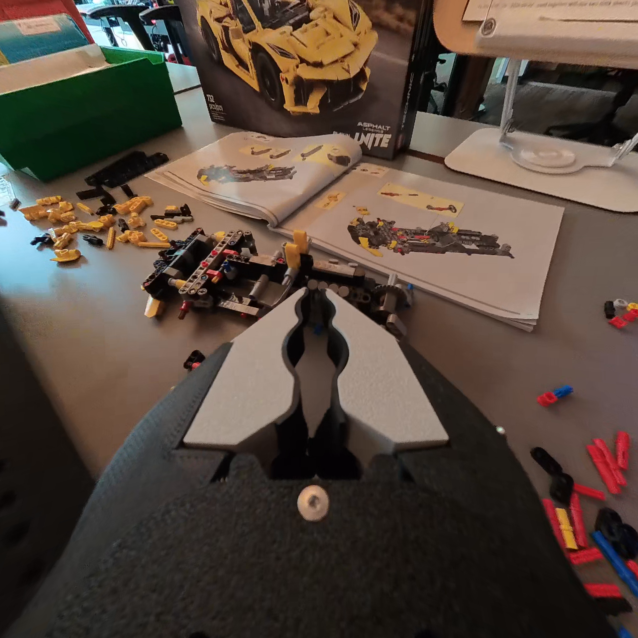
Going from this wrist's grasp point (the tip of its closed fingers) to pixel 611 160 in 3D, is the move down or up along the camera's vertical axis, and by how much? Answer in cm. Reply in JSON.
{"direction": "up", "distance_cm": 18.7}

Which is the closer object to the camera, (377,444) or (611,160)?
(377,444)

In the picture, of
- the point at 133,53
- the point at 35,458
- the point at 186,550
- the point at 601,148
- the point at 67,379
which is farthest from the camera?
the point at 133,53

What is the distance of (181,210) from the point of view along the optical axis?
0.324m

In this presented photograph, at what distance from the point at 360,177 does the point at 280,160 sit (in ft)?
0.405

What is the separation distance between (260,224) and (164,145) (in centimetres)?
32.6

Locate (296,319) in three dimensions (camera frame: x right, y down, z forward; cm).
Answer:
(-0.9, 0.0, 10.7)

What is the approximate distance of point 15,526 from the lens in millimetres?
134

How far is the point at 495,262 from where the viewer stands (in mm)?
254

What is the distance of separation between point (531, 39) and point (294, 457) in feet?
1.331

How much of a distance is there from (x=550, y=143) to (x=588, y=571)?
49.7 cm

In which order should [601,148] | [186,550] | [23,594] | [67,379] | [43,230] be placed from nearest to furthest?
[186,550]
[23,594]
[67,379]
[43,230]
[601,148]

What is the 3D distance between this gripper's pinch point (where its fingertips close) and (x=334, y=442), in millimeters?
95

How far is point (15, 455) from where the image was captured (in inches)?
6.07

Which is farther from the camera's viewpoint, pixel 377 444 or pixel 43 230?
pixel 43 230

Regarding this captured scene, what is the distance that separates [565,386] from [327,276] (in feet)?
0.579

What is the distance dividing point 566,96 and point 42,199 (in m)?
3.733

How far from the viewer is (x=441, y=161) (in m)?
0.386

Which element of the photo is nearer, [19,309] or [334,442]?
[334,442]

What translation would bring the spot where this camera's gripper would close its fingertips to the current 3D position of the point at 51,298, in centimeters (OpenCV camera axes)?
(-25.8, -0.4, 10.6)

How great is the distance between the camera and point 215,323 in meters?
0.231

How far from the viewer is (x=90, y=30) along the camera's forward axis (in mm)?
3266

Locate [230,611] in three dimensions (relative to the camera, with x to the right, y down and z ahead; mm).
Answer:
(-13, 42, 38)

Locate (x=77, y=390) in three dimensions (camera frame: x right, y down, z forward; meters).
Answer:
(-0.180, 0.053, 0.199)

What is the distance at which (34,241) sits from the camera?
1.013ft

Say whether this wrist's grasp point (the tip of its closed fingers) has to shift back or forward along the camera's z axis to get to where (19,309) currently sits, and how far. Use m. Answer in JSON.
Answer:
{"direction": "forward", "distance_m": 0.100}

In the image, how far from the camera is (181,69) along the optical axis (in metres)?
0.813
